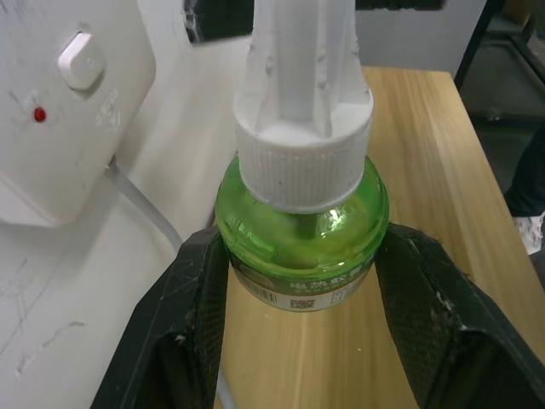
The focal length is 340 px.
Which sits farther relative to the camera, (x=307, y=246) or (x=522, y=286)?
(x=522, y=286)

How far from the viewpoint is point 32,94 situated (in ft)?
0.29

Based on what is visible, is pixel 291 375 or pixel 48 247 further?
pixel 291 375

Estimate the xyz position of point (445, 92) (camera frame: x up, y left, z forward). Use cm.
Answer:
(15.9, -26.3, 49.5)

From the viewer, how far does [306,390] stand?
228mm

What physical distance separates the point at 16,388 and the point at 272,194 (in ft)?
0.47

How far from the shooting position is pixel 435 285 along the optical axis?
0.208 ft

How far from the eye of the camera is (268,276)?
7.5cm

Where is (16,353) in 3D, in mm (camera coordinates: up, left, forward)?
(-60, 98, 129)

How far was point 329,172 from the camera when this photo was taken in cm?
5.9

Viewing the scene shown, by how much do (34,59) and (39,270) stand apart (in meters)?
0.09

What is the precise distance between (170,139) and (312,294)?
0.18 meters

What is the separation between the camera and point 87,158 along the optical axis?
114 millimetres

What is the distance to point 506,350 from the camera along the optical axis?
5.3 cm

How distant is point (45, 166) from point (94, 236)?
0.07 m

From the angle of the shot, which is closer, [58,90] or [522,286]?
[58,90]

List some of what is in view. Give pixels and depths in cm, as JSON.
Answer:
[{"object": "white ribbed cap", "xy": [302, 163], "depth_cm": 5.7}]

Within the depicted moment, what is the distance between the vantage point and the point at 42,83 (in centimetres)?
9.2
